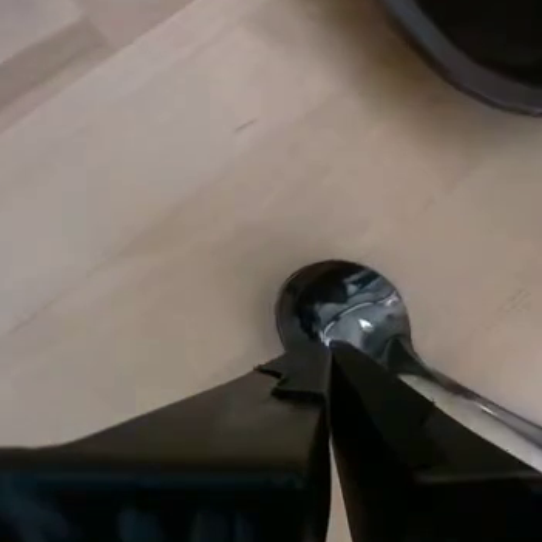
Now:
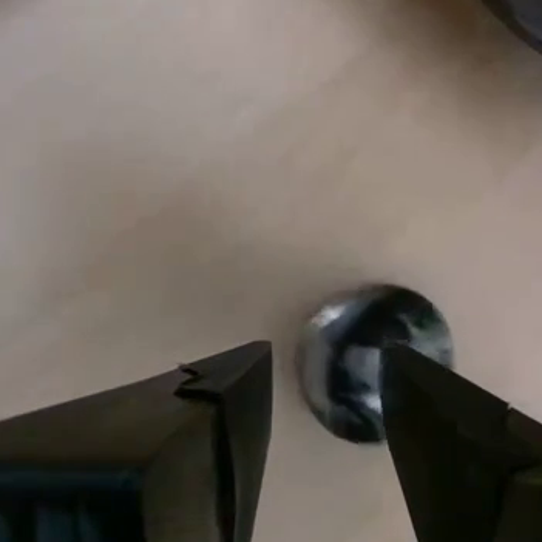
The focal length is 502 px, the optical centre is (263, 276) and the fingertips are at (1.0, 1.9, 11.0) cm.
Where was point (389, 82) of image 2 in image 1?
[355, 117]
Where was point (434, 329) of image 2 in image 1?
[391, 299]
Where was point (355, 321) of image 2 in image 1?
[318, 285]
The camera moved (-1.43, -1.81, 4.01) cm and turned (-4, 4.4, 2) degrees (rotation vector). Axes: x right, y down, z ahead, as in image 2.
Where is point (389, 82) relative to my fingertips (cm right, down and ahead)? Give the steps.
Same point in image 1: (355, 117)
Lens distortion: small
With the camera's turn undone = (355, 117) rotated by (4, -4.4, -2) degrees = (311, 77)
Parallax in x = 311 - 389 = -78 px
Pixels from centre = 311 - 263 = 48 px
Depth = (focal length * move right - pixels from centre * move ahead) / parallax = (502 * (-1.43) - 48 * 4.01) / (-78) = (-717.86 - 192.48) / (-78) = -910.34 / (-78) = 11.7 cm
Right of the camera = (x - centre x) * depth / focal length = (389 - 263) * 11.7 / 502 = 2.9 cm
Down from the camera = (y - centre y) * depth / focal length = (82 - 276) * 11.7 / 502 = -4.5 cm
From the fingertips = (right, down, depth) - fingertips = (2.9, -4.5, 11.7) - (1.0, 1.9, 11.0) = (1.9, -6.4, 0.7) cm
Between the fingers? no
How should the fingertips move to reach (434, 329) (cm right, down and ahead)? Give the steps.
Same point in image 1: (391, 299)
Lens distortion: small
With the camera's turn undone = (391, 299) rotated by (4, -4.4, -2) degrees = (351, 260)
Parallax in x = 351 - 434 = -83 px
Pixels from centre = 351 - 263 = 88 px
Depth = (focal length * move right - pixels from centre * move ahead) / parallax = (502 * (-1.43) - 88 * 4.01) / (-83) = (-717.86 - 352.88) / (-83) = -1070.74 / (-83) = 12.9 cm
Right of the camera = (x - centre x) * depth / focal length = (434 - 263) * 12.9 / 502 = 4.4 cm
Down from the camera = (y - centre y) * depth / focal length = (329 - 276) * 12.9 / 502 = 1.4 cm
From the fingertips = (right, down, depth) - fingertips = (4.4, 1.4, 12.9) - (1.0, 1.9, 11.0) = (3.4, -0.5, 1.9) cm
Between the fingers? no
